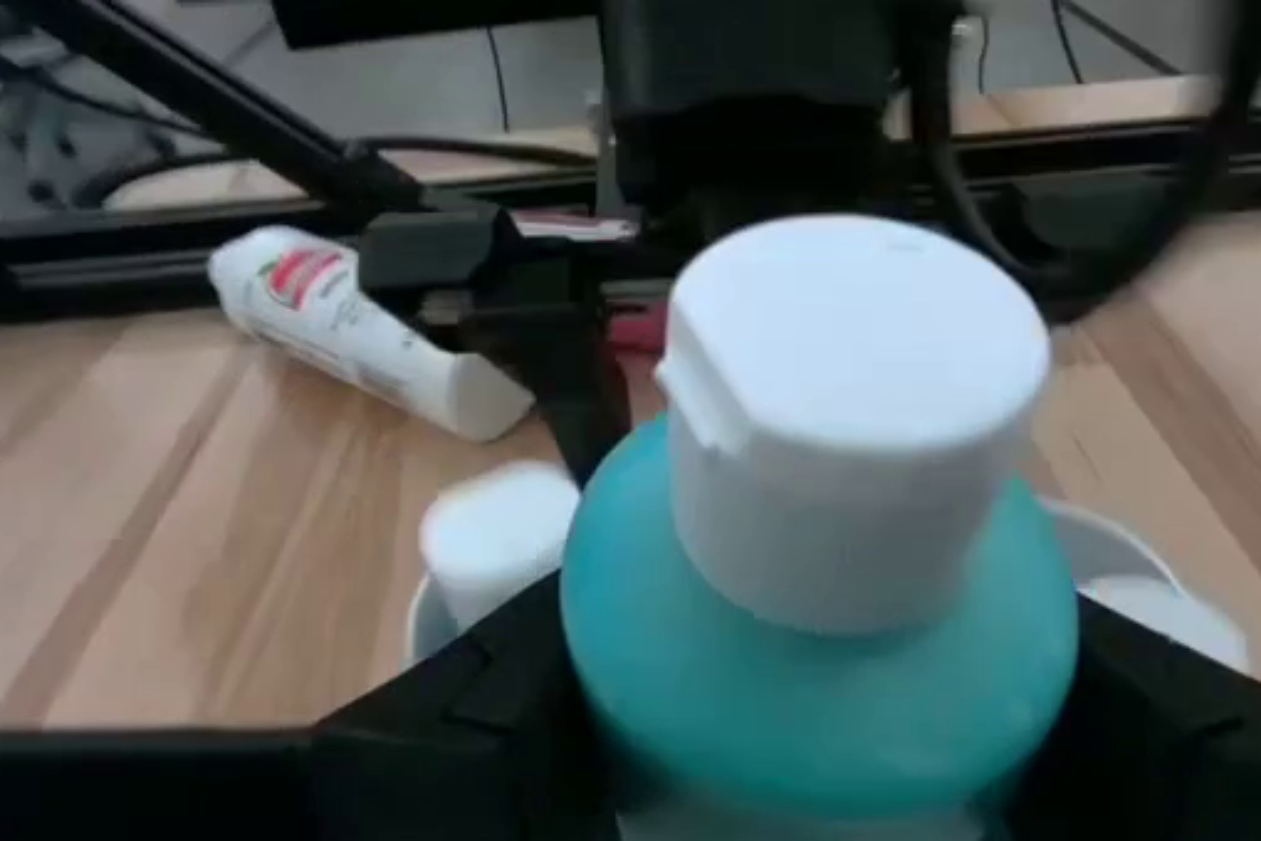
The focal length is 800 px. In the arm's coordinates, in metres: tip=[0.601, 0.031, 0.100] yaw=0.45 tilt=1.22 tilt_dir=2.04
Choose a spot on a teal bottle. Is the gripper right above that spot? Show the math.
Teal bottle: pixel (819, 592)
Spot straight below the gripper: below the image
Gap right in the image ≈ 0.000 m
Gap up in the image ≈ -0.033 m (measured parallel to the ground, though from here the point appears above the landing spot)
Image right, in the arm's axes = (cos(yaw), sin(yaw)) = (cos(0.45), sin(0.45)) = (0.900, 0.435)
Image up, in the arm's axes = (-sin(yaw), cos(yaw)) = (-0.435, 0.900)
Move = gap right * image right + gap up * image up = 0.000 * (0.900, 0.435) + (-0.033) * (-0.435, 0.900) = (0.014, -0.030) m
New position = tip + move = (0.601, 0.031) + (0.014, -0.030) = (0.615, 0.001) m
Length of the move = sqrt(0.014^2 + (-0.030)^2) = 0.033 m
Lined up (within 0.02 m)? 0.033 >= 0.02, so no
